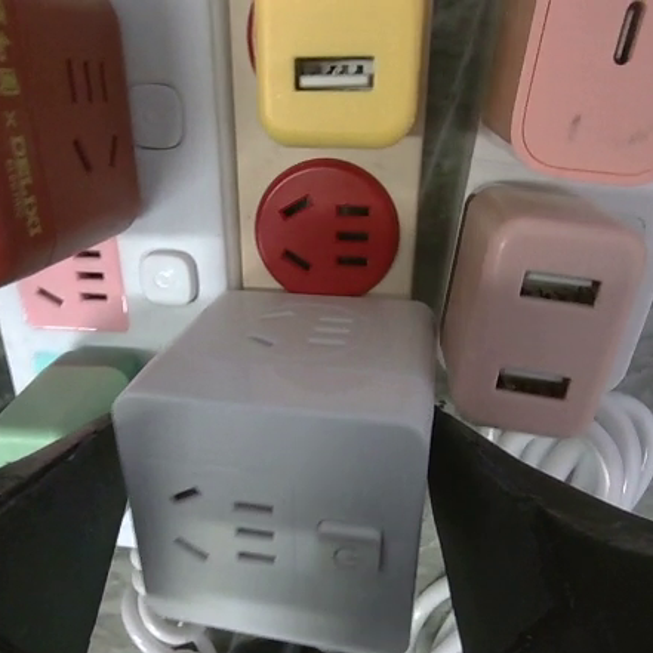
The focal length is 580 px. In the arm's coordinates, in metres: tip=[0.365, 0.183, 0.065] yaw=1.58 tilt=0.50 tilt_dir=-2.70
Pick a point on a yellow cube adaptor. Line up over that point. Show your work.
Yellow cube adaptor: pixel (339, 62)
Spot straight below the gripper: (276, 424)
Error right in the image: about 0.019 m
Error up in the image: about 0.082 m
Image right, in the arm's axes = (cos(yaw), sin(yaw)) = (cos(1.58), sin(1.58)) = (-0.009, 1.000)
Image up, in the arm's axes = (-sin(yaw), cos(yaw)) = (-1.000, -0.009)
Move = error right * image right + error up * image up = 0.019 * (-0.009, 1.000) + 0.082 * (-1.000, -0.009) = (-0.082, 0.018) m
Target = tip + move = (0.365, 0.183) + (-0.082, 0.018) = (0.283, 0.201) m
Length of the move = sqrt((-0.082)^2 + 0.018^2) = 0.084 m
Lined up already (within 0.02 m)? 0.084 >= 0.02, so no
